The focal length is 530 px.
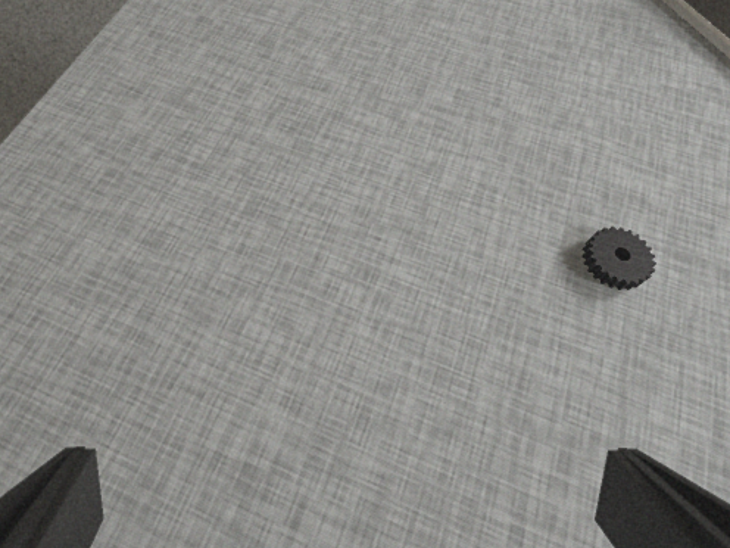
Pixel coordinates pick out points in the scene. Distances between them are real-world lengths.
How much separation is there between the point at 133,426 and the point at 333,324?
9.1 centimetres

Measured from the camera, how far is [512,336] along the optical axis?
241 millimetres

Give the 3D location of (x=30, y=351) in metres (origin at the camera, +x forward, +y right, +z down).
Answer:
(0.207, -0.140, 0.032)

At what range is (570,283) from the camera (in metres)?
0.257

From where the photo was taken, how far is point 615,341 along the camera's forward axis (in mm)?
247

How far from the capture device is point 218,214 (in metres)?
0.248

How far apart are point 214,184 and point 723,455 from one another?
0.798 ft

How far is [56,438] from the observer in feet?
0.640

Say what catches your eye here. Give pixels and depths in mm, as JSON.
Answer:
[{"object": "gear", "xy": [629, 255], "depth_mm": 261}]

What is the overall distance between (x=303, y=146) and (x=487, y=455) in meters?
0.167

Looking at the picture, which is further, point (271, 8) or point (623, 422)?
point (271, 8)

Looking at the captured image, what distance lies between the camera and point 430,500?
207mm

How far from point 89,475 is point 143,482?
0.124 metres

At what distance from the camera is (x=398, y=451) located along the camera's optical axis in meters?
0.213

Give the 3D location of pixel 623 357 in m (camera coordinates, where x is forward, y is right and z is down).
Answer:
(0.244, 0.108, 0.035)

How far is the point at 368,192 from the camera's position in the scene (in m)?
0.265
